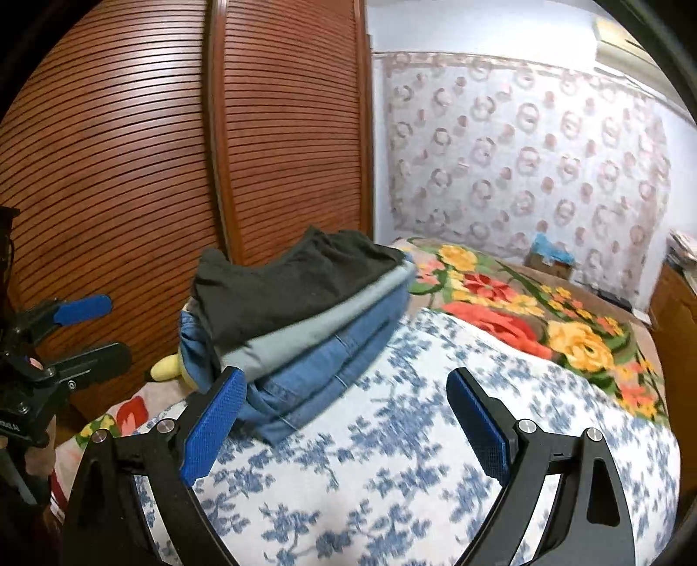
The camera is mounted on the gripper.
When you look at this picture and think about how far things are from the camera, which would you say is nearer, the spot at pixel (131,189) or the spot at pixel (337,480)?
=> That's the spot at pixel (337,480).
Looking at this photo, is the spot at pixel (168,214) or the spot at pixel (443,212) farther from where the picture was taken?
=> My answer is the spot at pixel (443,212).
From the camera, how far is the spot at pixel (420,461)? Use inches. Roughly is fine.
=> I'd say 8 inches.
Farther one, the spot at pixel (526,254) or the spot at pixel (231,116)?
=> That would be the spot at pixel (526,254).
